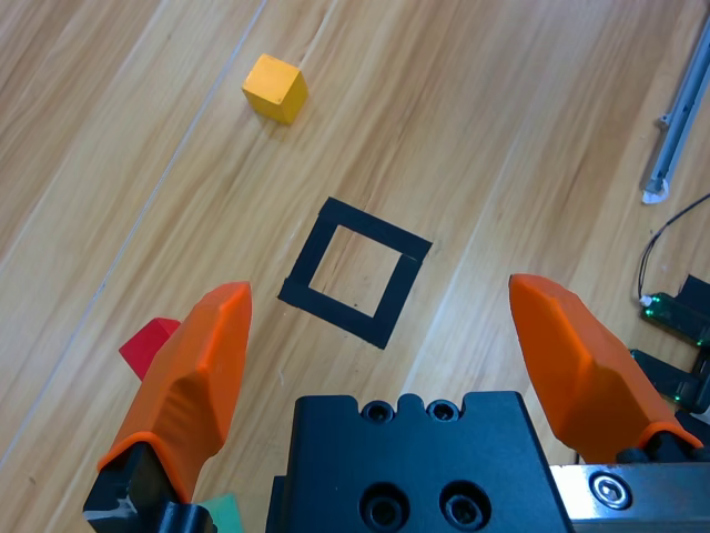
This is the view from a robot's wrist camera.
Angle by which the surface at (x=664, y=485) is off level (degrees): 45 deg
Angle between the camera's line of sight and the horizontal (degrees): 78 deg
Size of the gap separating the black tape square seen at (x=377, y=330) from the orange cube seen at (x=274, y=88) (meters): 0.080 meters
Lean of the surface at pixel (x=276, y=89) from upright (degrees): 87 deg
